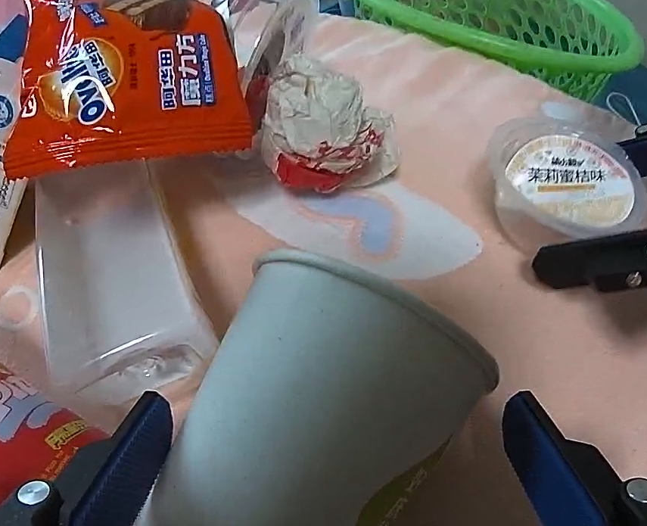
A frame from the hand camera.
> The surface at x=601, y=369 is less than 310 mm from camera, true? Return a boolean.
true
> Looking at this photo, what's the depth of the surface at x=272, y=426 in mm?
90 mm
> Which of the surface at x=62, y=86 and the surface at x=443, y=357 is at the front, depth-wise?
the surface at x=443, y=357
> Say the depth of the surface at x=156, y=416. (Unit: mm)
97 mm
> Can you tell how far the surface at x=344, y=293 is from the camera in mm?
97 mm
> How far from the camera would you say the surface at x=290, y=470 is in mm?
86 mm
